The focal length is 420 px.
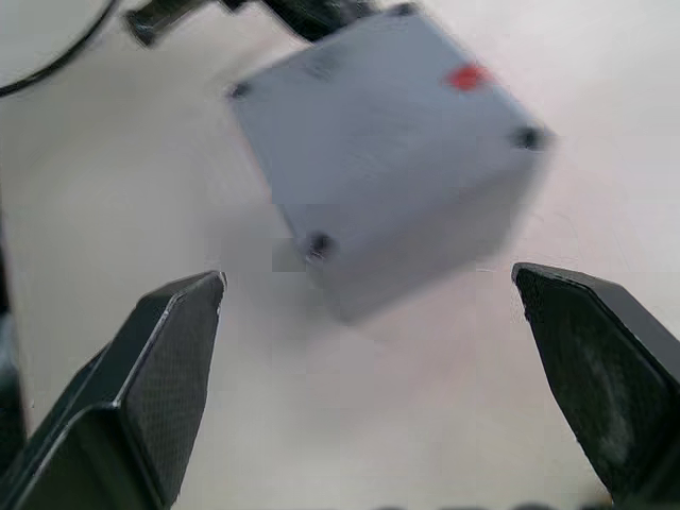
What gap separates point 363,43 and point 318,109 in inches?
1.17

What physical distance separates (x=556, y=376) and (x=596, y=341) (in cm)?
1.7

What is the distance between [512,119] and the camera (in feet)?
0.370

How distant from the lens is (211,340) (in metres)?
0.095

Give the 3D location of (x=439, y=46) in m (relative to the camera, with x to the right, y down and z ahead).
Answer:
(0.032, -0.063, 0.129)

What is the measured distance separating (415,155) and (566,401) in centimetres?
6.9

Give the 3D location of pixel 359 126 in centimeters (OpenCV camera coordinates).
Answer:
(0.6, -3.6, 12.1)

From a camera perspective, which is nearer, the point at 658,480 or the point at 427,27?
the point at 658,480

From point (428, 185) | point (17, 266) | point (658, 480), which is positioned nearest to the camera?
point (658, 480)

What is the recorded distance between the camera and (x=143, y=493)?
62 mm

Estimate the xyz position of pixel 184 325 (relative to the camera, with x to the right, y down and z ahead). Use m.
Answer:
(-0.028, 0.014, 0.076)

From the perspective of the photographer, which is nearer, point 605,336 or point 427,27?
point 605,336

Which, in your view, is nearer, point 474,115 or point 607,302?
point 607,302

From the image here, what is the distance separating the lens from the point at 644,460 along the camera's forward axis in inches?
2.40

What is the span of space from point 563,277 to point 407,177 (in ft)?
0.154

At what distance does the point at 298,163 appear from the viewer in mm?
120

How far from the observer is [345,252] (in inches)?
4.24

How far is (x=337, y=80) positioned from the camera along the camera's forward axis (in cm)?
13.0

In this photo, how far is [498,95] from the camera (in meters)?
0.117

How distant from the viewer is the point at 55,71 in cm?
26.7

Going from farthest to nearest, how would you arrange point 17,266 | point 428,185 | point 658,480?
1. point 17,266
2. point 428,185
3. point 658,480

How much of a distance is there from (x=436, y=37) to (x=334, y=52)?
33 millimetres
